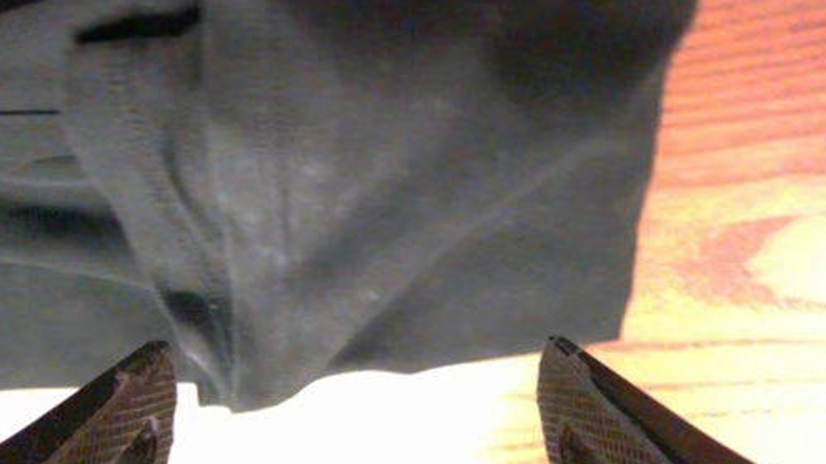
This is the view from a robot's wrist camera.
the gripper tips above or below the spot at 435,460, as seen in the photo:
above
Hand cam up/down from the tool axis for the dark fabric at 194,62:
up
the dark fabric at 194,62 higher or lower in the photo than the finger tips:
higher
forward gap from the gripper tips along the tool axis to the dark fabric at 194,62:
96 millimeters
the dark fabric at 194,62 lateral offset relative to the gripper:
left 50 millimeters
